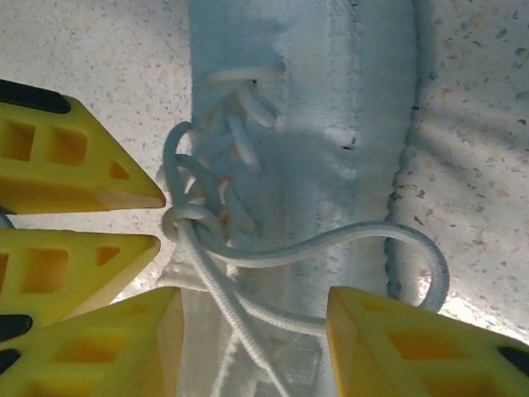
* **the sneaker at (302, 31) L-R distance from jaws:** right by 0.7 inches
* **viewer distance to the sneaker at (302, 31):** 5.4 inches
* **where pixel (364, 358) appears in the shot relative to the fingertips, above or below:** below
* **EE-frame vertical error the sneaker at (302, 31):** up by 2.0 inches
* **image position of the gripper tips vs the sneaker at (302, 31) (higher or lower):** lower
